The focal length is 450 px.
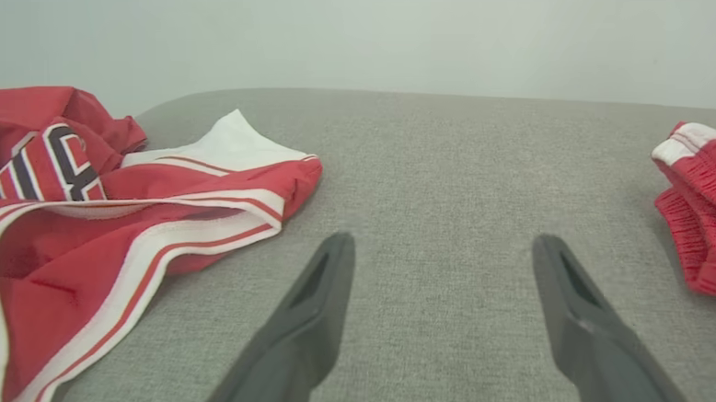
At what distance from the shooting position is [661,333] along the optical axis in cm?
17.6

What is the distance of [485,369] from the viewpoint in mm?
177

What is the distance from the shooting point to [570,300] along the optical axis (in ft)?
0.258

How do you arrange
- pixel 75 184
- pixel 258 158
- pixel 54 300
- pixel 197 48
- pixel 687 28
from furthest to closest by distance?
pixel 197 48 > pixel 687 28 > pixel 258 158 > pixel 75 184 > pixel 54 300

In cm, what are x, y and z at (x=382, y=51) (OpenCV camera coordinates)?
(3.4, -19.8, 60.4)

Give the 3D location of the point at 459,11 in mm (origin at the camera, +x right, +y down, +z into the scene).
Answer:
(128, -238, 555)

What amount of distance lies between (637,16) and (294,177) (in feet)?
1.647

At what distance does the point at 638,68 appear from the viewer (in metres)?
0.539

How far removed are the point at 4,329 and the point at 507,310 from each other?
0.219 m

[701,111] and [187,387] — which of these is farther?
[701,111]

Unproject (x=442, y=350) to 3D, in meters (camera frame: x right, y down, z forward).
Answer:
(0.037, 0.066, 0.187)

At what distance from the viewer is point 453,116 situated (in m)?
0.376

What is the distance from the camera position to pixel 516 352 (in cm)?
18.0

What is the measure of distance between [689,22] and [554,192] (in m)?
0.430

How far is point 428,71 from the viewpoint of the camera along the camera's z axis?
60.2 cm

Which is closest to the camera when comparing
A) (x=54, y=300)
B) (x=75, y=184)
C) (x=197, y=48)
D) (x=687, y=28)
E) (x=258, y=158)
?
(x=54, y=300)

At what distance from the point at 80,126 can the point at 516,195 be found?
0.835ft

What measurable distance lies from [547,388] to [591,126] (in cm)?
25.4

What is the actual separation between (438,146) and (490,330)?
167 mm

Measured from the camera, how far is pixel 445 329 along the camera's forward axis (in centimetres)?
19.4

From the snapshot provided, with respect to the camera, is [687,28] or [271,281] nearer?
[271,281]

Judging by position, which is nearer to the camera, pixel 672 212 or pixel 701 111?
pixel 672 212

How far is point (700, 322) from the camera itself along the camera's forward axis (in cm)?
17.8
